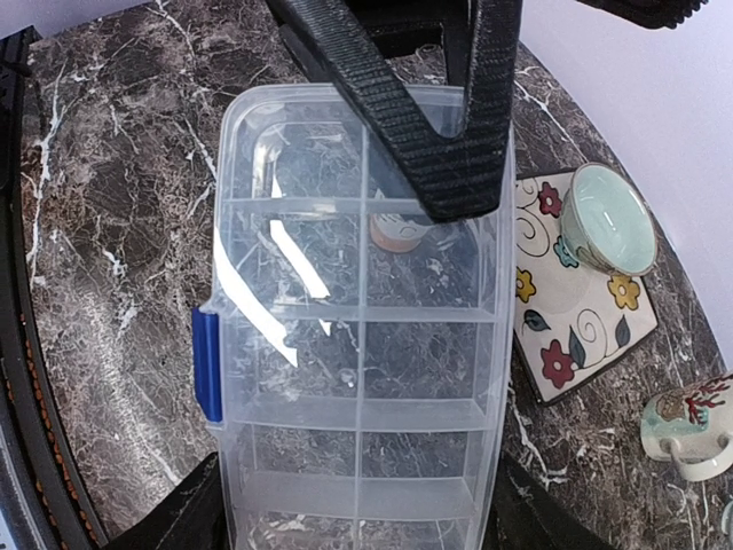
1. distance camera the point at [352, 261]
Looks like 3.2 inches.
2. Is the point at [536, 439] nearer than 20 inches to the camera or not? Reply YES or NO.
YES
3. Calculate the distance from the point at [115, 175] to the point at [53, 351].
Straight line: 6.4 inches.
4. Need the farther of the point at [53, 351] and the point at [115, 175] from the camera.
I'd go with the point at [115, 175].
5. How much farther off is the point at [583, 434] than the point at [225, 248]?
Something like 8.8 inches.
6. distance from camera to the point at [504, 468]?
3.4 inches or so.
